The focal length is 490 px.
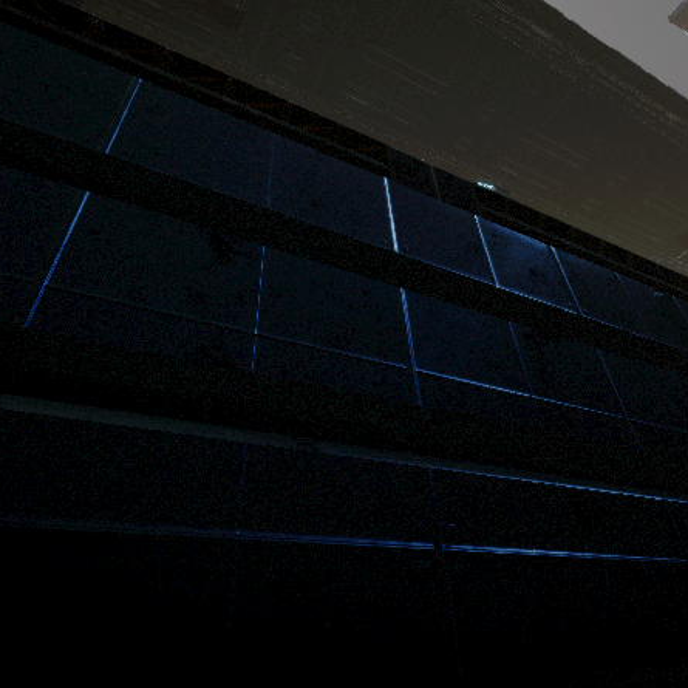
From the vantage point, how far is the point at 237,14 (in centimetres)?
1142

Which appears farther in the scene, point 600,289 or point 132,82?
point 600,289

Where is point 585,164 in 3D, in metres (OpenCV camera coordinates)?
(8.47, -6.31, 16.30)

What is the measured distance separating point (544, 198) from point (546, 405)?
681 inches

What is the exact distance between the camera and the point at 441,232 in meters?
3.07

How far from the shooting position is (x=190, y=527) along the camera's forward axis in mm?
1557

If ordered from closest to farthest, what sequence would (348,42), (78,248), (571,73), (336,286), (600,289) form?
(78,248)
(336,286)
(600,289)
(348,42)
(571,73)

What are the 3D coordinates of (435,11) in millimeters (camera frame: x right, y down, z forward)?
(2414, -8841, 12062)

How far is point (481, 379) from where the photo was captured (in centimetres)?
249

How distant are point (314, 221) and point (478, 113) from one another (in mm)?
14403

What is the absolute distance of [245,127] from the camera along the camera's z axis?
2.72 meters

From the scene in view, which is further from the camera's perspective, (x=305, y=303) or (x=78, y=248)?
(x=305, y=303)

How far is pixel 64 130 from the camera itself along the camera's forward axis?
2.11 metres

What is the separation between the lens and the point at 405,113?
14.5 m

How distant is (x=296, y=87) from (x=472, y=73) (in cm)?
520

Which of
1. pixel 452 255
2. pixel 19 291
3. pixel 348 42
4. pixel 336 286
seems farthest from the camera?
pixel 348 42

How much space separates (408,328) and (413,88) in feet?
45.2

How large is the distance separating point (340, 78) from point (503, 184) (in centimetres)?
702

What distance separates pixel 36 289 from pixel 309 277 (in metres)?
1.07

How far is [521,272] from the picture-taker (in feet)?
10.7

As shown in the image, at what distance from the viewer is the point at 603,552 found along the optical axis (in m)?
2.25

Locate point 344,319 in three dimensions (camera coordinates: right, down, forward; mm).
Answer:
(3, -124, 2279)

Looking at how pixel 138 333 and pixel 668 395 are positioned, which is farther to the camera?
pixel 668 395
